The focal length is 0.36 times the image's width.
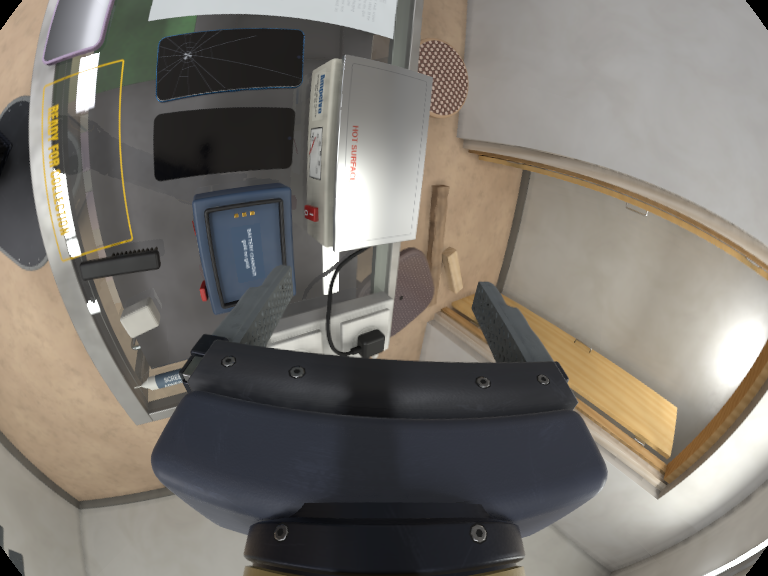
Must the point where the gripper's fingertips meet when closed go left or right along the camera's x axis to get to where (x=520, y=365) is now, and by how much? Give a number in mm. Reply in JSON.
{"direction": "right", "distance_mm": 42}

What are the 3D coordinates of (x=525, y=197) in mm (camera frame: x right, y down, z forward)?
(1193, -763, 2058)

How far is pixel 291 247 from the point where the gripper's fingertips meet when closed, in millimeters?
159

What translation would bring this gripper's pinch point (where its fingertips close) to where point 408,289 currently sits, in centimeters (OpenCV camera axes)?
(9.6, 0.6, 93.4)

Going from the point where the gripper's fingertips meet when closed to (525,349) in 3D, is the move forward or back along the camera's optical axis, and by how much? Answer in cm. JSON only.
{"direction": "back", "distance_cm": 5.9}

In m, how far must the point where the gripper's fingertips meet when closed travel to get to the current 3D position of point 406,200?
0.175

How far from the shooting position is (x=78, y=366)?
71.4cm

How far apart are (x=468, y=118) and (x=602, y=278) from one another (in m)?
1.507

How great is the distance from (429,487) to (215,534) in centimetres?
226.7

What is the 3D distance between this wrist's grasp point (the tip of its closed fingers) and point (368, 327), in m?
0.260

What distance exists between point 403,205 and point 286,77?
0.651 feet

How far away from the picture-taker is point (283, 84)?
226 mm

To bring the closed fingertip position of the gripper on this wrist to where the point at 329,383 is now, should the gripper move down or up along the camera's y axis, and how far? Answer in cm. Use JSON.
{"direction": "down", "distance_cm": 2.4}

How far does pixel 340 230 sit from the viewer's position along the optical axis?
0.275 metres

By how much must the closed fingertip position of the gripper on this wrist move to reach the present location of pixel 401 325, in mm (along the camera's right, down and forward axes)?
(74, 159, 1012)

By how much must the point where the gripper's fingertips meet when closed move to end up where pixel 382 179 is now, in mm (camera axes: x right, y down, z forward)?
(-2, -113, 112)

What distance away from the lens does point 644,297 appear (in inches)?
54.26

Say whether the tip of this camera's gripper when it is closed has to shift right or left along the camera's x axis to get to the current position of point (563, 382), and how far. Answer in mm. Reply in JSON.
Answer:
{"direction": "right", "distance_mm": 55}

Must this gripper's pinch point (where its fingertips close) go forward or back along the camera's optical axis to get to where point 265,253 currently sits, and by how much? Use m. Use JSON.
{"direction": "forward", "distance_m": 0.103}

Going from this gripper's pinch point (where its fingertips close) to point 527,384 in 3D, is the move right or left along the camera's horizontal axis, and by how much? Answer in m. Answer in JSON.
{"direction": "right", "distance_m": 0.041}
